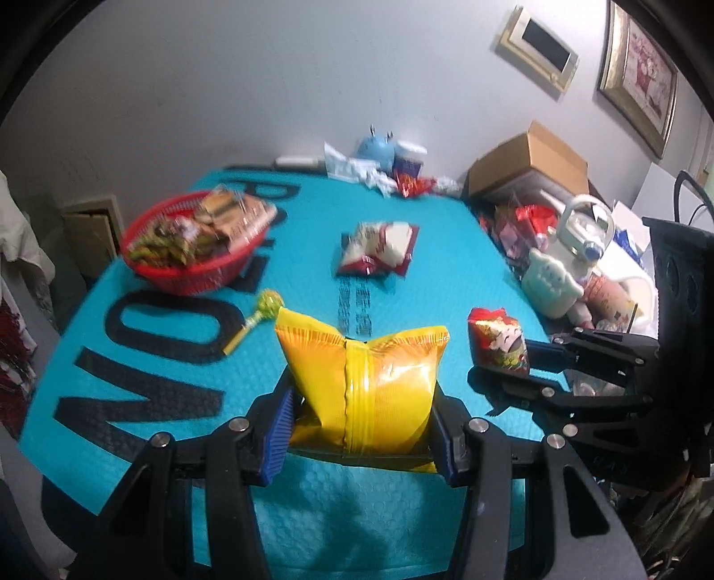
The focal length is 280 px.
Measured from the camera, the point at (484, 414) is 0.223 m away.
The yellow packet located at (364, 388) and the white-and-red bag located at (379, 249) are 0.243 m apart.
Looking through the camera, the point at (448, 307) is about 0.320 m away.
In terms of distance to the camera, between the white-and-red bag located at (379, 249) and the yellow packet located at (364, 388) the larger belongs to the white-and-red bag.
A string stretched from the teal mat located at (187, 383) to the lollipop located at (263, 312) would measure 0.098 m.
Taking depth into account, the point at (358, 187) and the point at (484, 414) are 0.470 m apart.
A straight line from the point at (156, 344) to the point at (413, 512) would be 0.264 m long.
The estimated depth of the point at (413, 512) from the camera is 0.154 m.
